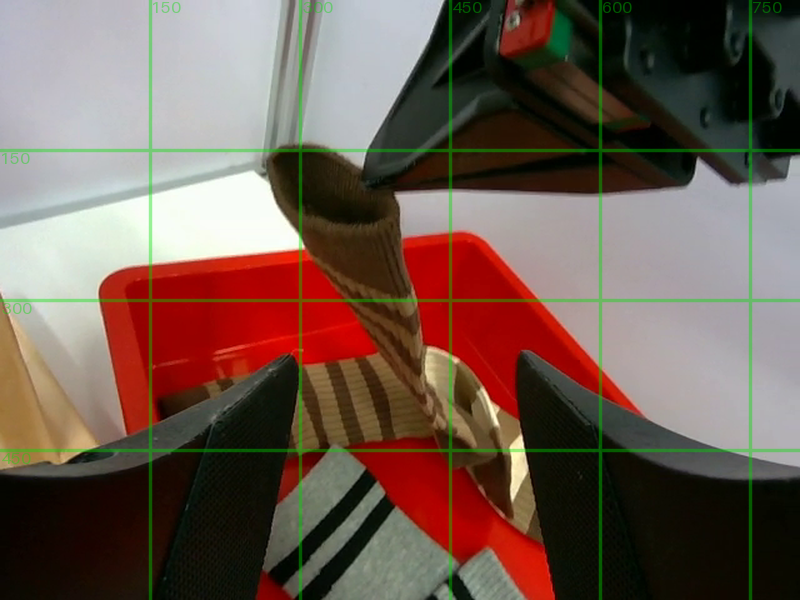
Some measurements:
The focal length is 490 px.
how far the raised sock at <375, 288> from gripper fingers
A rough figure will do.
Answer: 1 inch.
